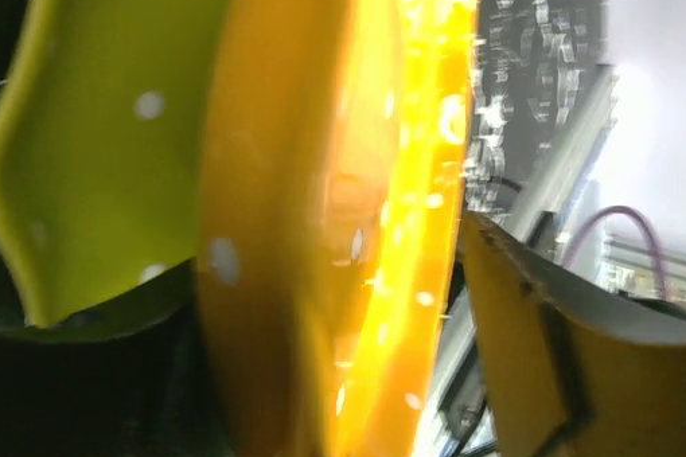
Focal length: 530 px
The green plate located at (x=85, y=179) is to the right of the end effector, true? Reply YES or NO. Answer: NO
